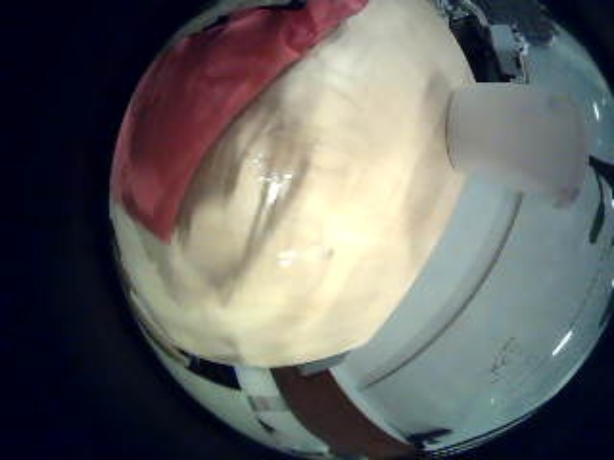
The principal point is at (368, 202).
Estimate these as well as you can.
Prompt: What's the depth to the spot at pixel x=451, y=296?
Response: 572 mm

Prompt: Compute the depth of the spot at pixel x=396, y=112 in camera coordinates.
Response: 131 mm

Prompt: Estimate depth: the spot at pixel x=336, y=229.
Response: 139 mm

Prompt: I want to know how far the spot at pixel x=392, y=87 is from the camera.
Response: 118 mm

